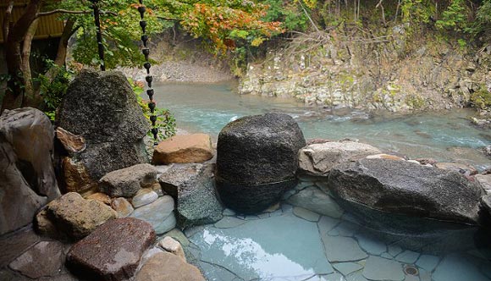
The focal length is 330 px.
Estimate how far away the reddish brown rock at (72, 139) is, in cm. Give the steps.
Endpoints: (55, 134), (85, 147)
Actual size ≈ 30.1 cm
Size in pixels = √((85 − 55)² + (147 − 134)²) = 33 px
Distance = focal length × actual size / size in pixels = 330 × 30.1 / 33 = 301.0 cm
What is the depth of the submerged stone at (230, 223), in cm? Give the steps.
Endpoints: (216, 222), (245, 222)
Actual size ≈ 28.7 cm
Size in pixels = 245 − 216 = 29 px
Distance = focal length × actual size / size in pixels = 330 × 28.7 / 29 = 326.6 cm
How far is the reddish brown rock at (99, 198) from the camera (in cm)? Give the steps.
Endpoints: (85, 195), (110, 203)
Actual size ≈ 24.2 cm
Size in pixels = √((110 − 85)² + (203 − 195)²) = 26 px
Distance = focal length × actual size / size in pixels = 330 × 24.2 / 26 = 307.2 cm
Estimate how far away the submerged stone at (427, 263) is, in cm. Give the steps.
Endpoints: (419, 257), (436, 266)
Actual size ≈ 16.0 cm
Size in pixels = √((436 − 419)² + (266 − 257)²) = 19 px
Distance = focal length × actual size / size in pixels = 330 × 16.0 / 19 = 277.9 cm
